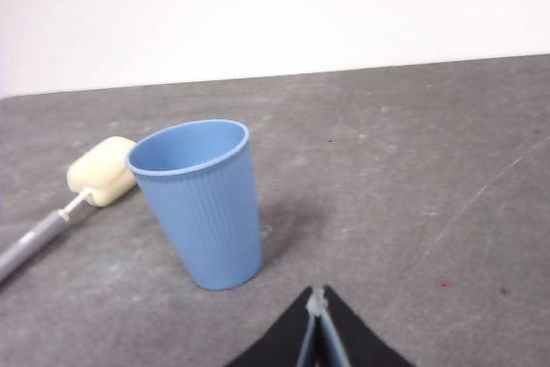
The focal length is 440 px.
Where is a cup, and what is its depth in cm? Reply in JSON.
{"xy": [211, 227], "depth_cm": 29.0}
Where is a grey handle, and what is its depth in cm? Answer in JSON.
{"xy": [58, 220], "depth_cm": 42.0}
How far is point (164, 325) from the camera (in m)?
0.306
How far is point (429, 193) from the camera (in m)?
0.393
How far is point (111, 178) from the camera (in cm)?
45.2
